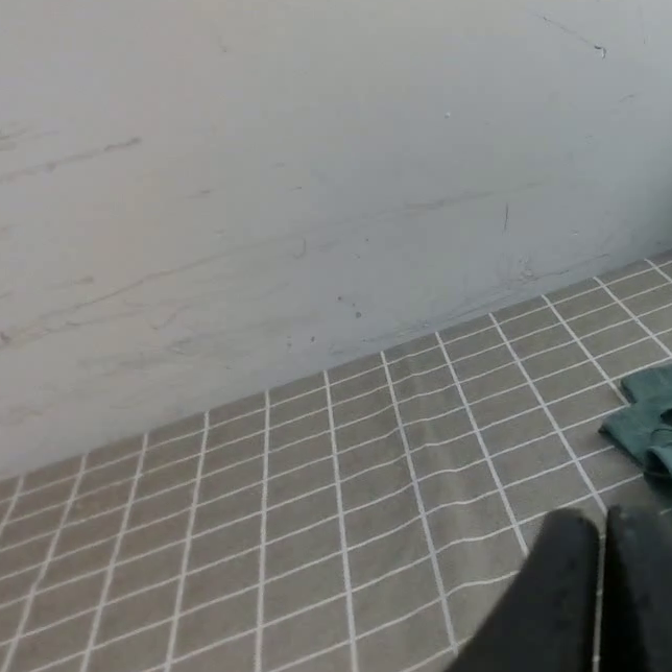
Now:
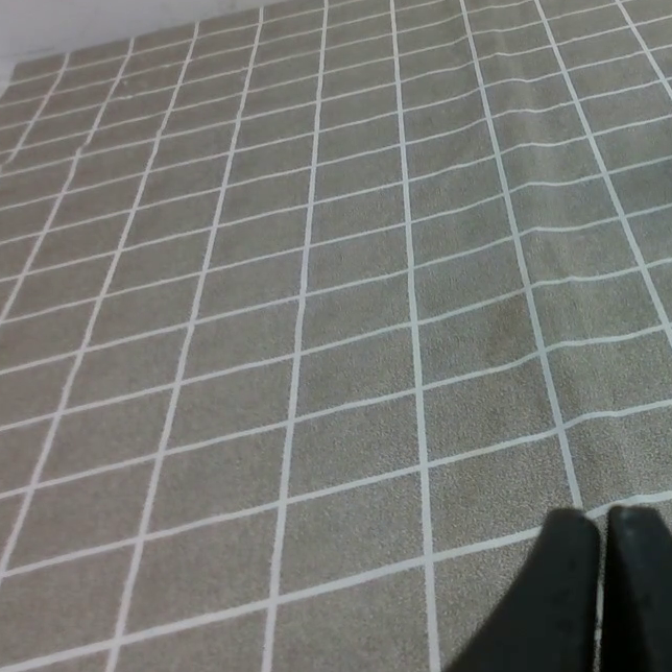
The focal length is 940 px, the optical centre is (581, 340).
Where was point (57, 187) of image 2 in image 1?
[12, 631]
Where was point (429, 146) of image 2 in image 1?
[369, 550]
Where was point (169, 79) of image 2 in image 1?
[120, 498]
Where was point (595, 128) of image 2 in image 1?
[519, 516]
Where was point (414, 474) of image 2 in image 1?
out of view
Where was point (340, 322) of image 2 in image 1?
out of view
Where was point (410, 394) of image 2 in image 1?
out of view
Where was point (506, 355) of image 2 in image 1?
out of view
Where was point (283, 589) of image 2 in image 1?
out of view
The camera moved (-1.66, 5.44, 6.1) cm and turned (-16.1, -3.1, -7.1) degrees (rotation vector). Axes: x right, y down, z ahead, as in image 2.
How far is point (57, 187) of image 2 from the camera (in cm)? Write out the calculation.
Same point in image 1: (12, 631)
Lens distortion: small
Corrected for the turn = (12, 631) rotated by (16.1, 3.1, 7.1) degrees = (84, 290)
Parallax in y = 290 - 187 = 103 px
Pixels from centre = 290 - 340 = -50 px
Depth = (focal length * move down - pixels from centre * move ahead) / parallax = (940 * 5.44 - (-50) * 6.1) / 103 = (5113.6 - (-305)) / 103 = 5418.6 / 103 = 52.6 cm
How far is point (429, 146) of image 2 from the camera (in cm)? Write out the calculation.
Same point in image 1: (369, 550)
Lens distortion: small
Corrected for the turn = (369, 550) rotated by (16.1, 3.1, 7.1) degrees = (418, 258)
Parallax in y = 258 - 146 = 112 px
Pixels from centre = 258 - 340 = -82 px
Depth = (focal length * move down - pixels from centre * move ahead) / parallax = (940 * 5.44 - (-82) * 6.1) / 112 = (5113.6 - (-500.2)) / 112 = 5613.8 / 112 = 50.1 cm
